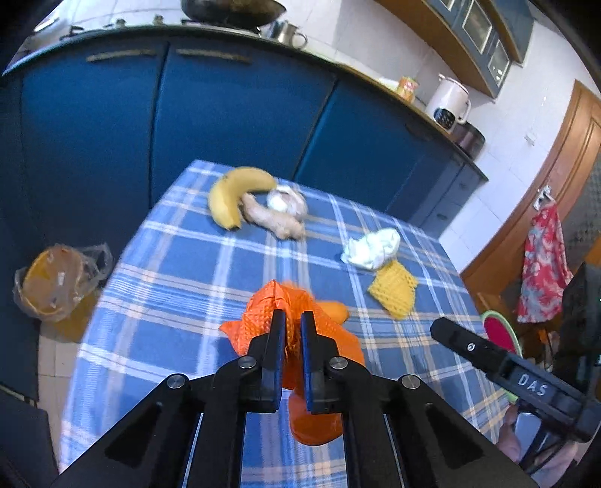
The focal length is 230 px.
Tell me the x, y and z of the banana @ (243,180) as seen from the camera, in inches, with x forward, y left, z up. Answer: 11.5, 2.7, 4.0
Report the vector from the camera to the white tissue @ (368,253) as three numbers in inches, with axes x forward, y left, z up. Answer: 10.9, -3.5, 0.1
